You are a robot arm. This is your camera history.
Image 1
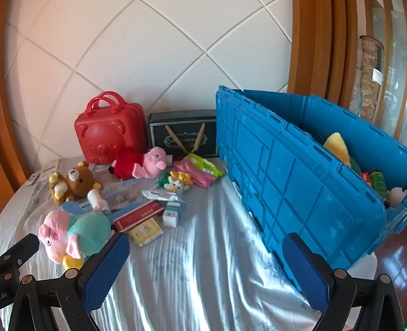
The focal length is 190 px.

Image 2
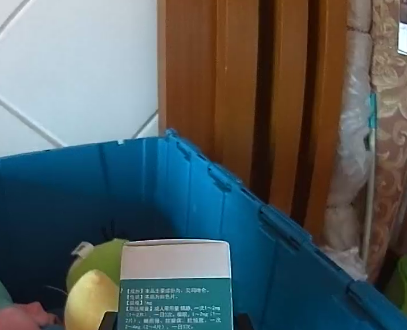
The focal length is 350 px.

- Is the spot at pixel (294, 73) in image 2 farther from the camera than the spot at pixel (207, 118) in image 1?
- yes
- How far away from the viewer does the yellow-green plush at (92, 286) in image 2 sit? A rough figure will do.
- 27 cm
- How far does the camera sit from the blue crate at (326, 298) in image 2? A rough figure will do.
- 22 cm
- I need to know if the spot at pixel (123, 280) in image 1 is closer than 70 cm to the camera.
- yes
